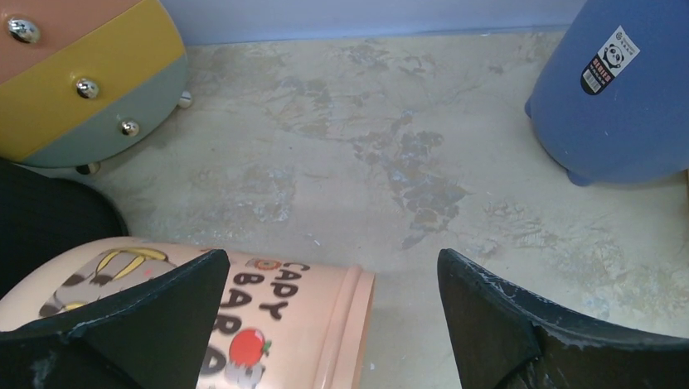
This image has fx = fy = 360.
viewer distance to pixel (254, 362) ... 19.1cm
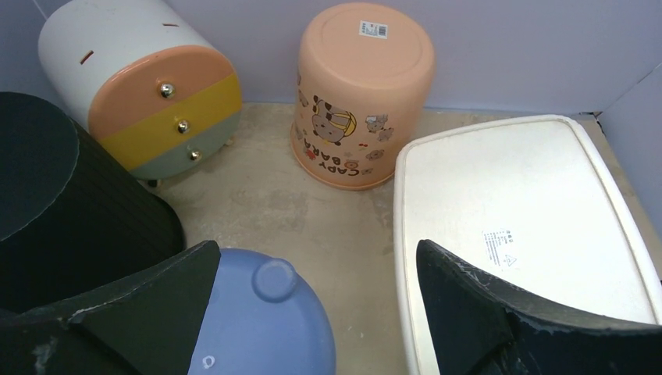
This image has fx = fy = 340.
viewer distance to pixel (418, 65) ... 47.6cm
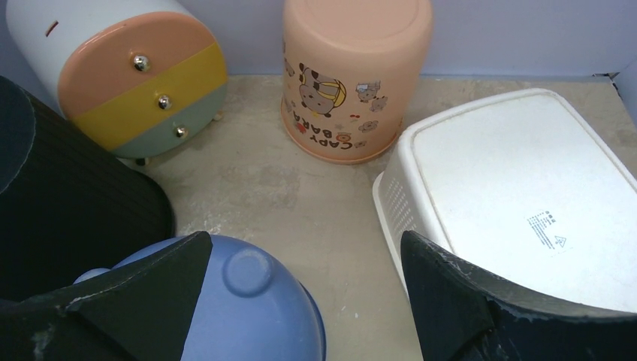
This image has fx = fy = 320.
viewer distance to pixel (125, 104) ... 43.3cm
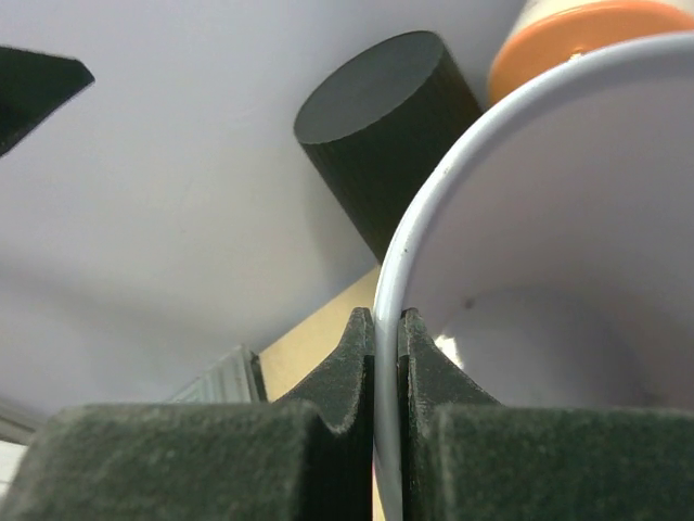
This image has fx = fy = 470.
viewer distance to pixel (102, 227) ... 62.1cm
